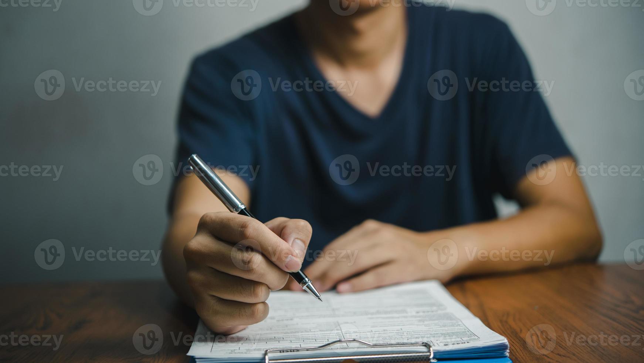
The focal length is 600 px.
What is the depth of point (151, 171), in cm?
101.9
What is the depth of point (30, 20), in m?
0.928
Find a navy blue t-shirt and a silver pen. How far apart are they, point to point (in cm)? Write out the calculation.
Navy blue t-shirt: at (364, 151), depth ≈ 72.3 cm
Silver pen: at (237, 208), depth ≈ 42.5 cm
Offset in the image plane ≈ 12.4 cm
Depth offset = 72.3 - 42.5 = 29.8 cm
Distance = sqrt(offset in the image plane^2 + depth offset^2) = sqrt(12.4^2 + 29.8^2) = 32.3 cm
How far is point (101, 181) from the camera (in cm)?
96.7
